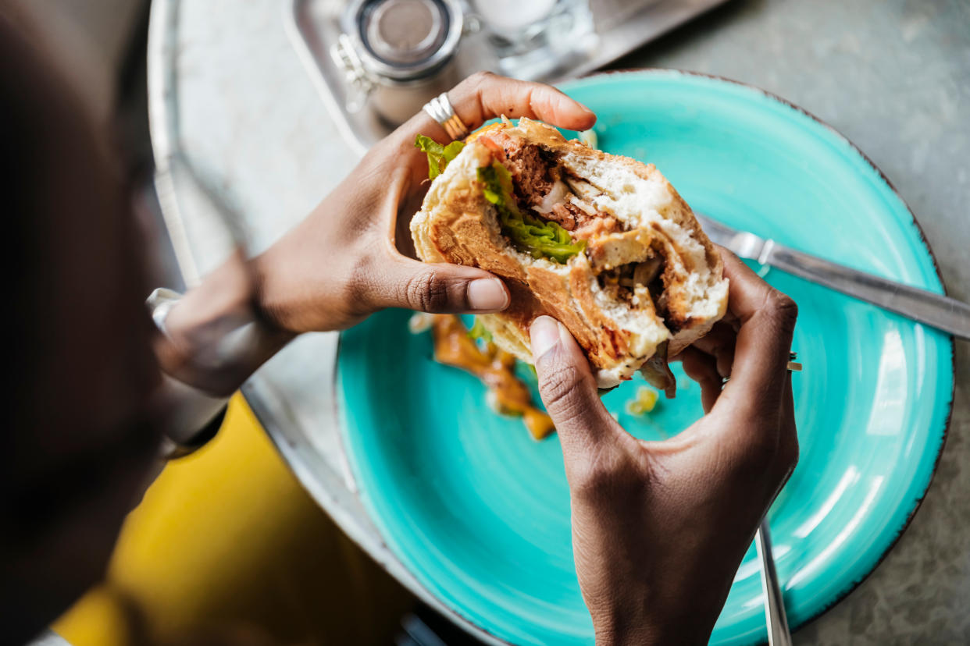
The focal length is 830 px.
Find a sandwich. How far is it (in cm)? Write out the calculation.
Pixel: (573, 246)
Edges: (419, 144), (707, 330)
Apparent size = sqrt((707 - 419)**2 + (330 - 144)**2) = 343 px
Real size ~ 12.5 cm
Distance = focal length * real size / apparent size = 830 * 12.5 / 343 = 30.2 cm
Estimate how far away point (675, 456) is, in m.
0.313
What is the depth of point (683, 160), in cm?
41.8
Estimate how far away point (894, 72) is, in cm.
44.3
